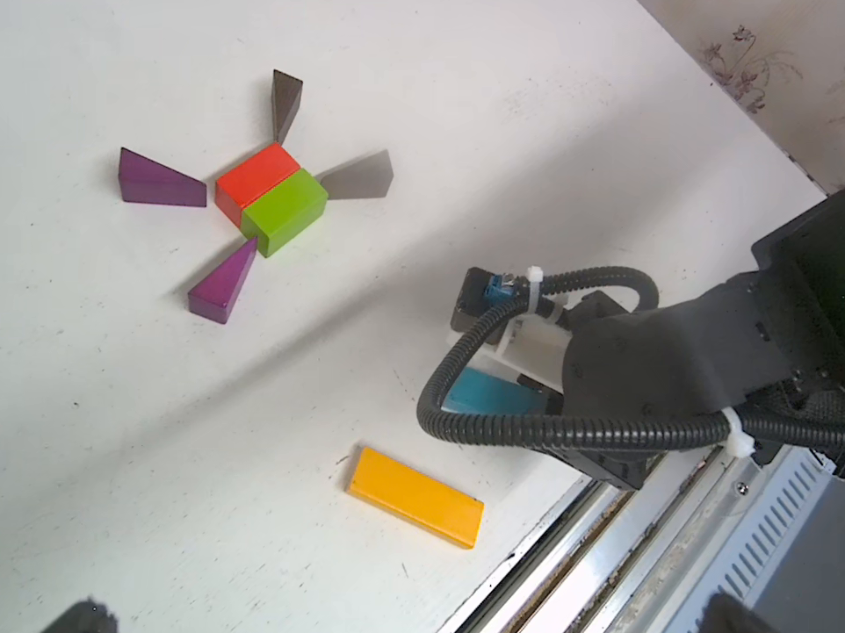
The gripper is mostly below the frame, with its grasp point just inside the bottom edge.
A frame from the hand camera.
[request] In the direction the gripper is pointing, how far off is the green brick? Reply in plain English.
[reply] Ignoring sideways offset, the green brick is ahead of the fingertips along the gripper's axis by 0.361 meters.
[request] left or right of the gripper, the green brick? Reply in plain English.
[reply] For alignment with the green brick, the direction of travel is left.
